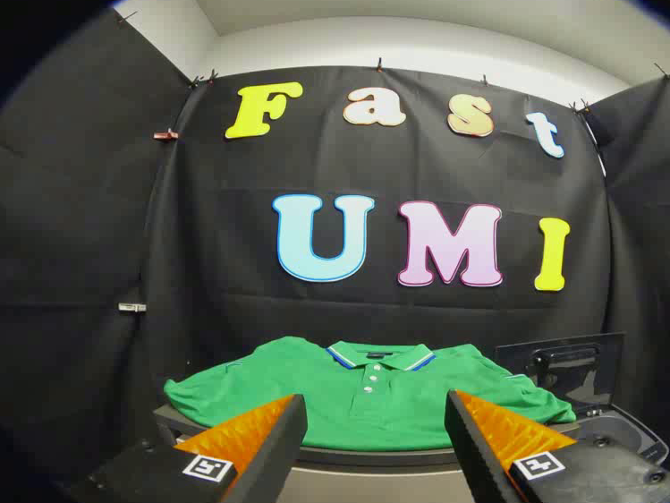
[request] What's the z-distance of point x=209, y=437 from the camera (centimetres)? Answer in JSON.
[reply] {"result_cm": 8.6}
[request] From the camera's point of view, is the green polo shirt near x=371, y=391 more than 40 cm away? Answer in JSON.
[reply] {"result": false}
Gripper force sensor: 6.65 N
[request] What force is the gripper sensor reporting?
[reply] 6.65 N
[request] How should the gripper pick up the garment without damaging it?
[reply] Pinch the fabric gently and lift slowly
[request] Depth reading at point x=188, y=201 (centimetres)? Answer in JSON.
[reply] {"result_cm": 99.1}
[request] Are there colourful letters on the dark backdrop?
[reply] Yes, colourful letters are fixed to the dark backdrop.
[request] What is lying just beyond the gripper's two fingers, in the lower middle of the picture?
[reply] A green polo shirt
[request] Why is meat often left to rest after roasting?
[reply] So it keeps more of its juices
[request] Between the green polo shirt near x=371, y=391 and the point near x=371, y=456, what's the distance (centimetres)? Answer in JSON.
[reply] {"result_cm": 10.9}
